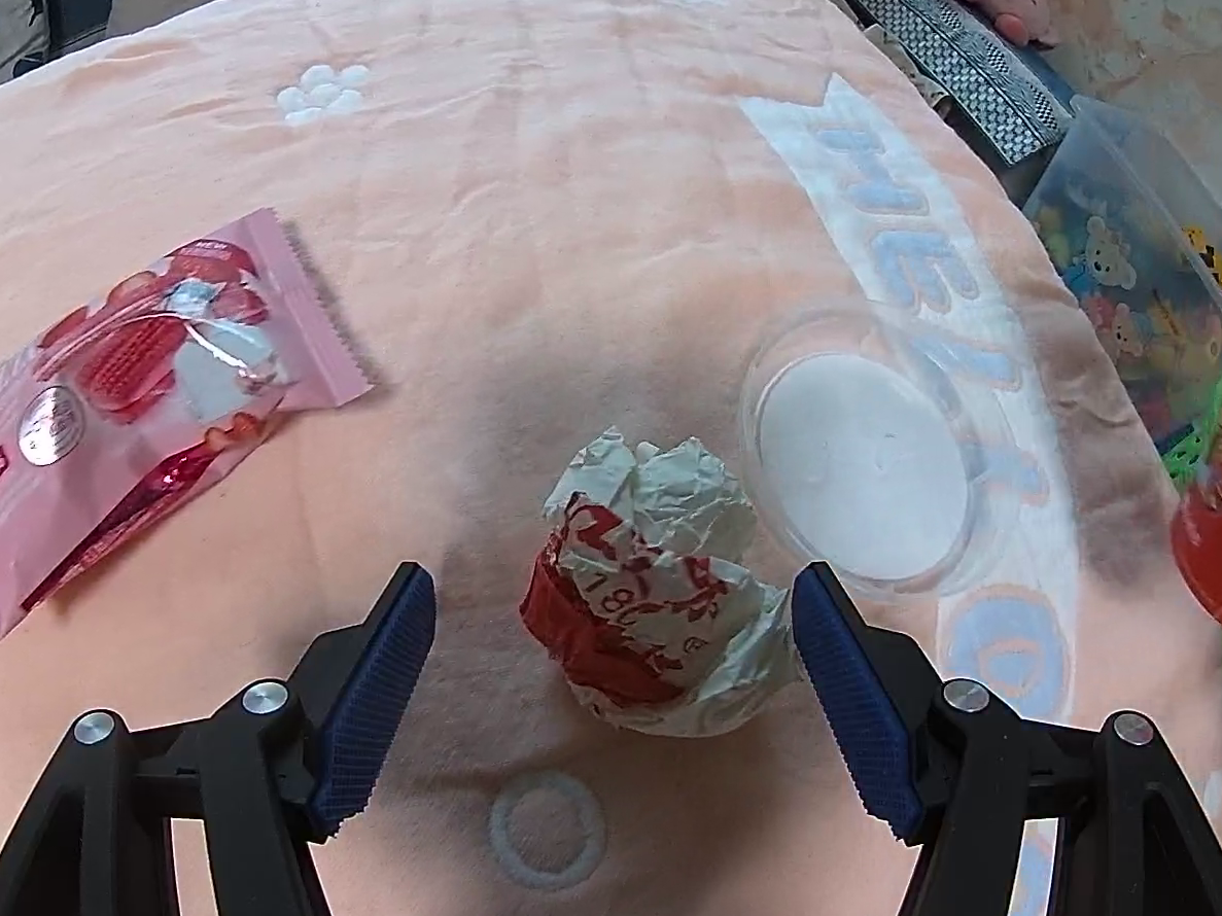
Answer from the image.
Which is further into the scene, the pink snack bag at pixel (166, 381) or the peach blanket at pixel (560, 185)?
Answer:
peach blanket
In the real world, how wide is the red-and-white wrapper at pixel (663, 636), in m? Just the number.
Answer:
0.046
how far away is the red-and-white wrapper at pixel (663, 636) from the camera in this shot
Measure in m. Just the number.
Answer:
0.107
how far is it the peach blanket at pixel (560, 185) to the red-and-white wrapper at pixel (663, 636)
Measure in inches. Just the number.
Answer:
6.1
